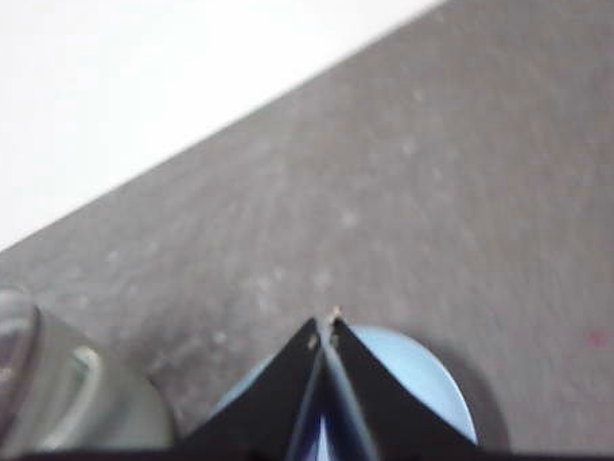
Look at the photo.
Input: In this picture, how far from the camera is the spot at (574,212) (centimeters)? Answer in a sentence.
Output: Seen from the camera, the spot at (574,212) lies at a depth of 37.6 centimeters.
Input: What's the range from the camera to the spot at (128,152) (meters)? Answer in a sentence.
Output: The distance from the camera to the spot at (128,152) is 0.905 meters.
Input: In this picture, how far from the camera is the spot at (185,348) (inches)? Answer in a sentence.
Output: The estimated depth of the spot at (185,348) from the camera is 20.6 inches.
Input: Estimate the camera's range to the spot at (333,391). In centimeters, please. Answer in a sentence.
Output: The spot at (333,391) has a depth from the camera of 10.7 centimeters.
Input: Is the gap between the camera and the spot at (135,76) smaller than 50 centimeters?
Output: no
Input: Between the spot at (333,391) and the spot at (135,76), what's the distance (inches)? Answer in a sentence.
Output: The spot at (333,391) and the spot at (135,76) sit about 31.0 inches from each other.
